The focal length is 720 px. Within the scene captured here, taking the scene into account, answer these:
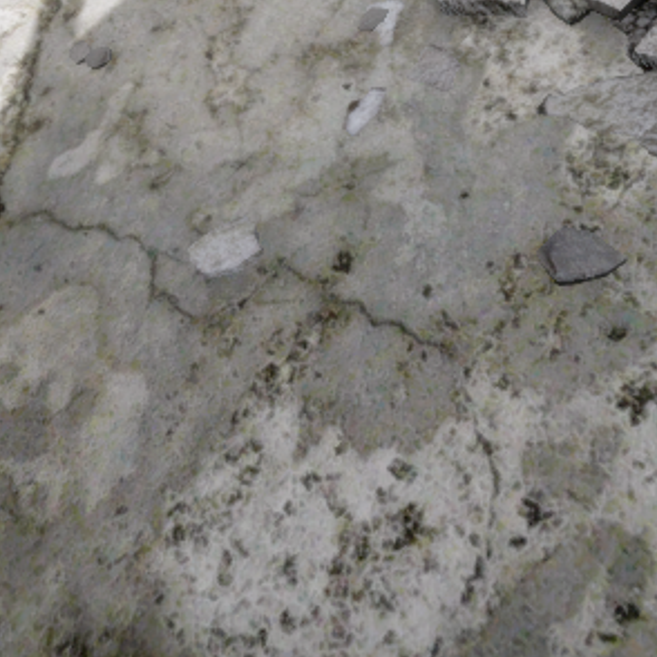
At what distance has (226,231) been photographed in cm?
204

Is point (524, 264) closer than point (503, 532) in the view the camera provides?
No

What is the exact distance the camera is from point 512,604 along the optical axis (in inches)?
58.7

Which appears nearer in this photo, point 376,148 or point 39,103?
point 376,148

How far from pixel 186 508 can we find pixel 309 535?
322 millimetres

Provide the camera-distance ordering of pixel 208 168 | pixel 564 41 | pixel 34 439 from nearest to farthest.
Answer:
pixel 564 41 → pixel 34 439 → pixel 208 168

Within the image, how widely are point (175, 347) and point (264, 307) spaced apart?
262 millimetres

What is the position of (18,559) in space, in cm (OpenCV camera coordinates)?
(-72, 54, 195)

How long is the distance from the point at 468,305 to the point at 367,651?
2.55ft

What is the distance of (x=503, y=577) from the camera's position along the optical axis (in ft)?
4.97

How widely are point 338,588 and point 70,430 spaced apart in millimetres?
847

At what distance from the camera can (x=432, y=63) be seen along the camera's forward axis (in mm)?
2038

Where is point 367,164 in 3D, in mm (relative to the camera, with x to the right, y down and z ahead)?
(117, -476, 2003)

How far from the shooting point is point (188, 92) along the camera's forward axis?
2.35 meters

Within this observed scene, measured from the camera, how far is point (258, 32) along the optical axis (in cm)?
235

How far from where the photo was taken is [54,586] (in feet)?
6.19

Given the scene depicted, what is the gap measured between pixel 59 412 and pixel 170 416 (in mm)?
335

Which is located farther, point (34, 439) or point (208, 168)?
point (208, 168)

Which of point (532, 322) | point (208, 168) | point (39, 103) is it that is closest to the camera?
point (532, 322)

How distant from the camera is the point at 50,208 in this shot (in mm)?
2367

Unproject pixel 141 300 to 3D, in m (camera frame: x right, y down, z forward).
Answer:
(-0.50, -0.09, 2.11)

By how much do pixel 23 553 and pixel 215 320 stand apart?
2.30 feet

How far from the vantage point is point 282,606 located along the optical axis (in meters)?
1.67
